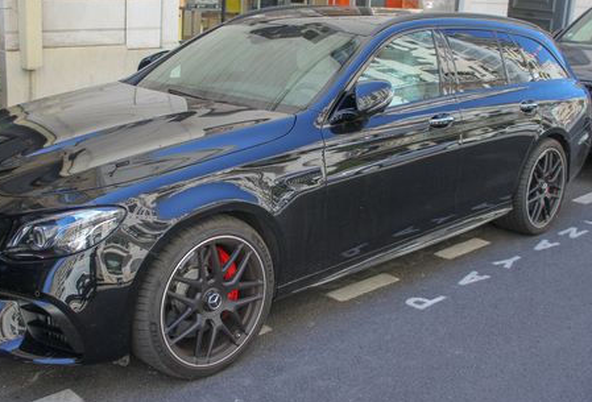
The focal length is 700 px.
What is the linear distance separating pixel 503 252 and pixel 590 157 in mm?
3792

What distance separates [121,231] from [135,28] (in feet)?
20.3

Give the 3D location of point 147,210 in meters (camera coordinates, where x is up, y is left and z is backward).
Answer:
(-0.04, 0.62, -2.86)

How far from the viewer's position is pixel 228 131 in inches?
131

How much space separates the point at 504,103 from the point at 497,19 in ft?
2.35

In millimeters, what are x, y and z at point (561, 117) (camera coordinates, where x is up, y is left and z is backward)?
(620, -1969, -5267)

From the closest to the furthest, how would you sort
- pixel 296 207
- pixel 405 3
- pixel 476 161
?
1. pixel 296 207
2. pixel 476 161
3. pixel 405 3

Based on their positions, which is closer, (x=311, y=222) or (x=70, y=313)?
(x=70, y=313)

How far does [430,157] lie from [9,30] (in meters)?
5.16

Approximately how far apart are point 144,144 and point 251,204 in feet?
1.84

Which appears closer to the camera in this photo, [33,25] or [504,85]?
[504,85]

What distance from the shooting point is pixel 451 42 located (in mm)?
4462

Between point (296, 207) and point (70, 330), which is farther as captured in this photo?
point (296, 207)

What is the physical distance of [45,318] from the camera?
9.10 feet

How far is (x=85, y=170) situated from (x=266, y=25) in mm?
1947

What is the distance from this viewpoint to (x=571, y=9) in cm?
1628

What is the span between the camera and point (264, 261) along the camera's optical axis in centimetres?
331

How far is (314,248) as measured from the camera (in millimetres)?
3600

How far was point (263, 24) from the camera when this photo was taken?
4.47 meters

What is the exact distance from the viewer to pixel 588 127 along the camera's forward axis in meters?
5.75

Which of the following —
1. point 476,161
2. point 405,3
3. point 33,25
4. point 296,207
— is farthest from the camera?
point 405,3

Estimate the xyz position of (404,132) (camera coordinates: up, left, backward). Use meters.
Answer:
(0.39, -0.61, -3.98)

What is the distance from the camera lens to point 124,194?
2827mm
